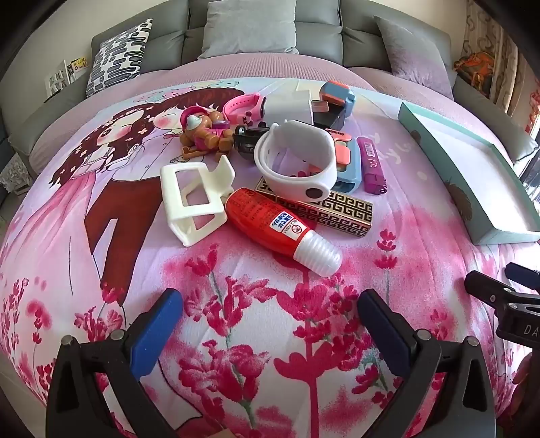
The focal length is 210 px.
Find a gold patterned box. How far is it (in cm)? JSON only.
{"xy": [342, 212], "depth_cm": 12.4}
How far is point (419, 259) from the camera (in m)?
0.116
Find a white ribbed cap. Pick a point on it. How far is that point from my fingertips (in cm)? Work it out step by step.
Where the fingertips would meet: at (268, 286), depth ≈ 13.1 cm
White ribbed cap: at (316, 253), depth ≈ 10.7 cm
Ahead = object depth − fingertip depth = 10.7 − 13.1 = -2.4 cm
Right of the fingertips ≈ 2.5 cm
Down from the fingertips ≈ -2.4 cm
Distance = √(ahead² + right² + down²) = √((-2.4)² + 2.5² + (-2.4)²) = 4.2 cm
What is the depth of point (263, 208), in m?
0.118
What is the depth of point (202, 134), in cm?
15.8
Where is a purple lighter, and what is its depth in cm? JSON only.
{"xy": [374, 180], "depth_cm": 15.1}
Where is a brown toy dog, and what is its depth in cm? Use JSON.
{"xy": [199, 139], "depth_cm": 16.1}
